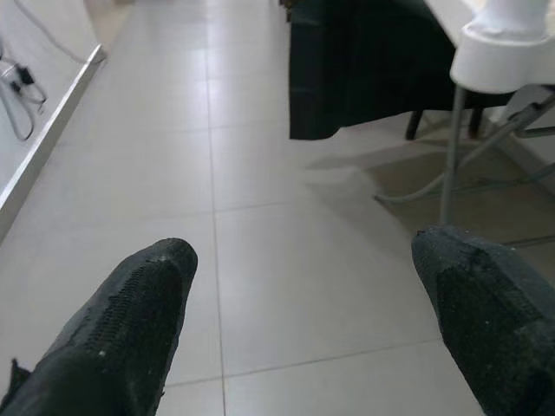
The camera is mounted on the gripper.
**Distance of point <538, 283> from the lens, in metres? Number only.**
0.065

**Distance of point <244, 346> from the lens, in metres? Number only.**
0.803

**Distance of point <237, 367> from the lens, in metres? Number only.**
0.775

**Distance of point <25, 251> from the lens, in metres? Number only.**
0.967

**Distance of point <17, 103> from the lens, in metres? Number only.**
1.105

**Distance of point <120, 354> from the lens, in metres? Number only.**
0.060

